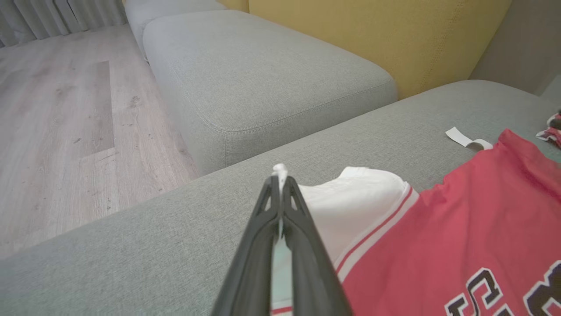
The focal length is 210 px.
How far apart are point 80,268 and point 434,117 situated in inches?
20.29

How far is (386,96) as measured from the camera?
56.6cm

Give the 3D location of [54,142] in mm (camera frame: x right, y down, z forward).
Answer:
(-995, -107, 894)

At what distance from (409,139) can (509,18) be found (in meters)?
0.678

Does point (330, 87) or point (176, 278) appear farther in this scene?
point (330, 87)

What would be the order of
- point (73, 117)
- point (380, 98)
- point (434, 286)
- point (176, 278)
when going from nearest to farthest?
1. point (434, 286)
2. point (176, 278)
3. point (380, 98)
4. point (73, 117)

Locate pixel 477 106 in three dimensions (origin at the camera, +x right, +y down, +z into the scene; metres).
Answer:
(0.371, -0.114, 0.387)

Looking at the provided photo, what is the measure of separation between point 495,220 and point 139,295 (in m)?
0.327

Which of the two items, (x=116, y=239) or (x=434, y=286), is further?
(x=116, y=239)

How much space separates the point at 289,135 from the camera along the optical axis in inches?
17.46

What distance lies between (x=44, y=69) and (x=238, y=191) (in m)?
2.275

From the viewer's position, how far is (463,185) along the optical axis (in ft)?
0.697

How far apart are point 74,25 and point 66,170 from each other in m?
2.639

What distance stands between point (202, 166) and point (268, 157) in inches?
8.90

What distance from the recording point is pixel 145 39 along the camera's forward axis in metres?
0.960

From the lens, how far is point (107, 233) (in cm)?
22.3

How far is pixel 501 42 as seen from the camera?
1.997 feet

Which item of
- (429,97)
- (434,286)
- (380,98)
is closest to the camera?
(434,286)

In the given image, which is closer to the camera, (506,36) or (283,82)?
(283,82)

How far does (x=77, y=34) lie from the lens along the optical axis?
216.9 centimetres

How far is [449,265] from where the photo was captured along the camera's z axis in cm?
16.8

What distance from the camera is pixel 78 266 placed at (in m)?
0.193

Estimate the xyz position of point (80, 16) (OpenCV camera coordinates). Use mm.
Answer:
(-2227, -1690, 2231)
